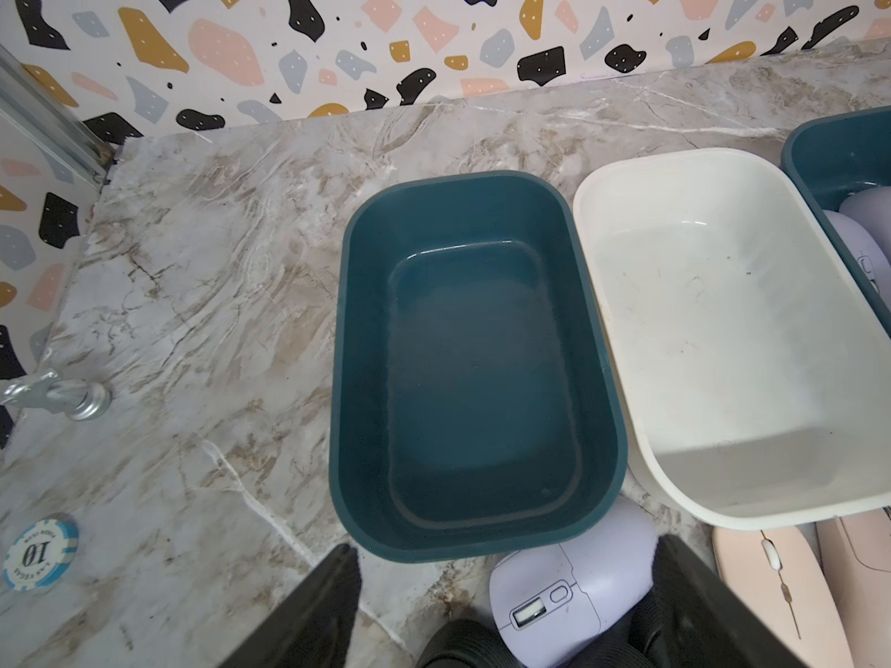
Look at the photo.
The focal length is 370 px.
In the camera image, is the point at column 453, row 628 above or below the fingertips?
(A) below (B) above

(A) below

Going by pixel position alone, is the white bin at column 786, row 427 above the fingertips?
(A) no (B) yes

(B) yes

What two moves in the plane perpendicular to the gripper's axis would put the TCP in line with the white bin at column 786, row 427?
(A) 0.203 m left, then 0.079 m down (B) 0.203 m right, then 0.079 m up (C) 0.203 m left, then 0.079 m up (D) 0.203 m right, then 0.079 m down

(D) 0.203 m right, then 0.079 m down

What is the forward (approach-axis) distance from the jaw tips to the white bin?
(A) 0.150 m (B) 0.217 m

(A) 0.150 m

